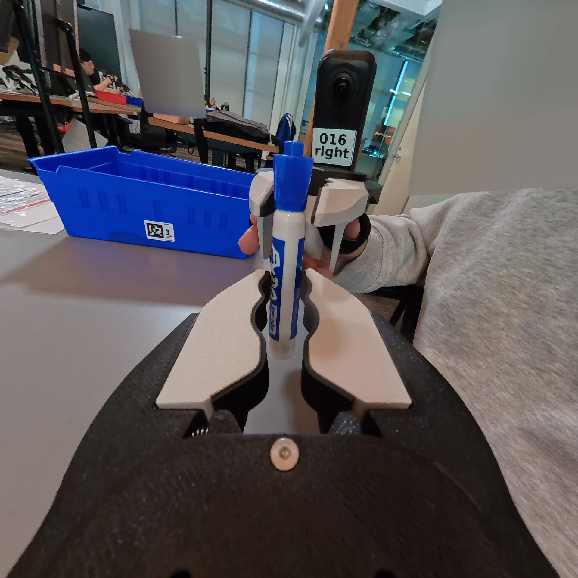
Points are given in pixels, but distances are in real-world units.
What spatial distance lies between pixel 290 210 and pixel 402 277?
279mm

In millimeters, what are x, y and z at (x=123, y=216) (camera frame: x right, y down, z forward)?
(-239, -104, 350)

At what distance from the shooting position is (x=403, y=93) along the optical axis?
443.1cm

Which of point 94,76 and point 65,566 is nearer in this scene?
point 65,566

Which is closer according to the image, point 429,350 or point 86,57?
point 429,350

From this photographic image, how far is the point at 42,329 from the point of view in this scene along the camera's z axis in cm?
22.5

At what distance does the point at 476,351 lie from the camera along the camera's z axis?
226mm

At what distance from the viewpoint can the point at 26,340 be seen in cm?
21.2

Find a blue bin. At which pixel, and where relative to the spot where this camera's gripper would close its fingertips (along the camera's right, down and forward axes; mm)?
(125, 194), offset (-221, -119, 185)

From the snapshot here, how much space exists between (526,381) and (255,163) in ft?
7.42

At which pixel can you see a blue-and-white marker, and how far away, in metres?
(286, 281), 0.131 metres

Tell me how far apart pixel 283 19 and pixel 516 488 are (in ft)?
23.95

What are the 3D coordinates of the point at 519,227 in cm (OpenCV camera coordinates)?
(21.0, -5.6, 22.1)

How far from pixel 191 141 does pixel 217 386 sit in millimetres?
1821

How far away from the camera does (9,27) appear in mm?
704

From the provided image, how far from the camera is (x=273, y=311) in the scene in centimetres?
14.3

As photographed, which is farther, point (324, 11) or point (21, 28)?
point (324, 11)

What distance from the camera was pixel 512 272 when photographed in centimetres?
21.8

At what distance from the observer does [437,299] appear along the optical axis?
0.909 ft

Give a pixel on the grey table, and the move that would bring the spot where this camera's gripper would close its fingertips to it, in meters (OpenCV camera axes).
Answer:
[94,312], offset (-0.202, 0.034, 0.109)
